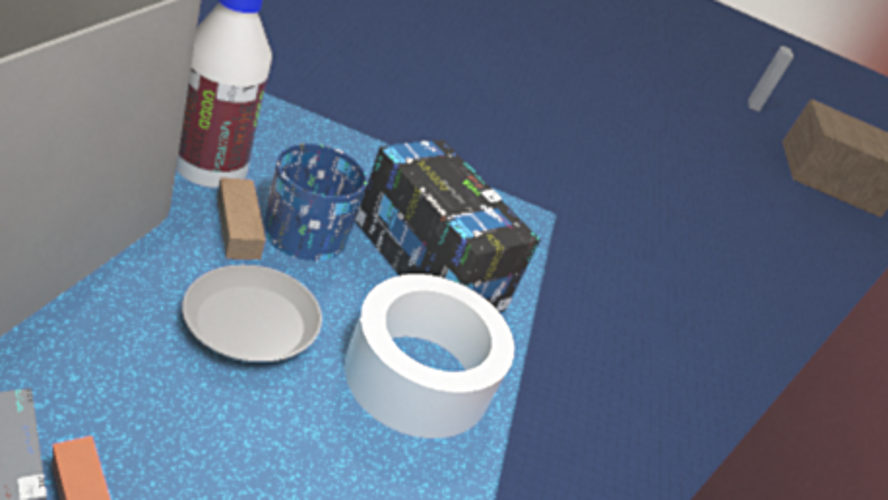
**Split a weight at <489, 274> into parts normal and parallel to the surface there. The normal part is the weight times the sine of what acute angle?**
0 degrees

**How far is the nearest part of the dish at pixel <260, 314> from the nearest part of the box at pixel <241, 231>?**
22 mm

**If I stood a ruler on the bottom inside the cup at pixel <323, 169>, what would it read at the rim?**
59 mm

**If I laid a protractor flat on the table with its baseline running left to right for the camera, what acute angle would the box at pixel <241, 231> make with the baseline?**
73 degrees

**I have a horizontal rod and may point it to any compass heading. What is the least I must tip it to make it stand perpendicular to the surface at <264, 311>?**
90 degrees

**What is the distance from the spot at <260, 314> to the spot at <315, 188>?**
140 mm

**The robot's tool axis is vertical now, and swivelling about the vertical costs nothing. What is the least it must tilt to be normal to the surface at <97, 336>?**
0 degrees

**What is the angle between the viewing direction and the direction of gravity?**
54 degrees

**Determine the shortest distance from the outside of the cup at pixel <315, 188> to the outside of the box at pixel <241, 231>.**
6 mm

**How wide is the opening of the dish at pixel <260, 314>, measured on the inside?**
87 mm

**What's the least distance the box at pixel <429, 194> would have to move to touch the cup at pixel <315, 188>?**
13 mm

